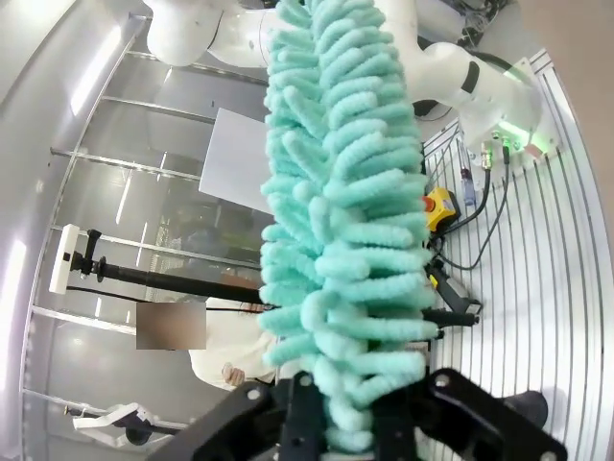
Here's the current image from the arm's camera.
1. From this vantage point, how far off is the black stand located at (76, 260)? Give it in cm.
Approximately 33 cm
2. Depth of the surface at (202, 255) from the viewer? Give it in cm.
Approximately 247 cm
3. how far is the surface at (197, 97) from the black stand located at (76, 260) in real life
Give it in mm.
Approximately 2858 mm
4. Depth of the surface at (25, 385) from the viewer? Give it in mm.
Approximately 1708 mm
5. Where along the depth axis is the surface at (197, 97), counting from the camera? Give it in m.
Approximately 2.80 m
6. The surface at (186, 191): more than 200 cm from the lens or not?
Yep
